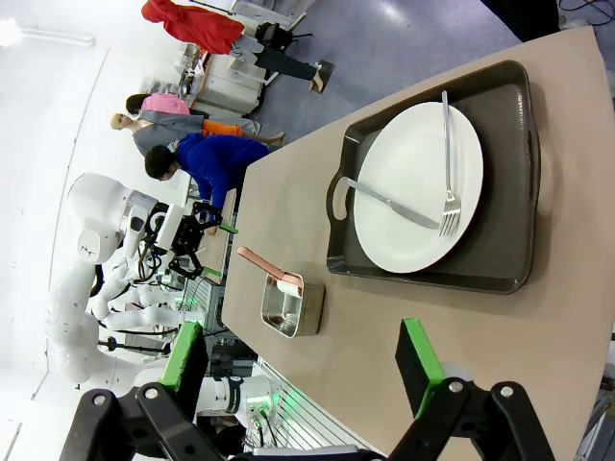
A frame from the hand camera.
From the lens, the point at (388, 143) is about 56.0 cm away.
The distance from the camera to the point at (366, 332) is 55.2 cm.
The camera's distance to the point at (258, 412) is greater than its distance to the point at (578, 310) by 77.6 cm.
Of the point at (139, 161) and the point at (351, 357), the one with the larger depth is the point at (139, 161).
From where the picture was taken, the point at (31, 233) is about 357.7 cm away.
The direct distance between the point at (139, 161) and the point at (351, 357) works out to 467.5 cm.
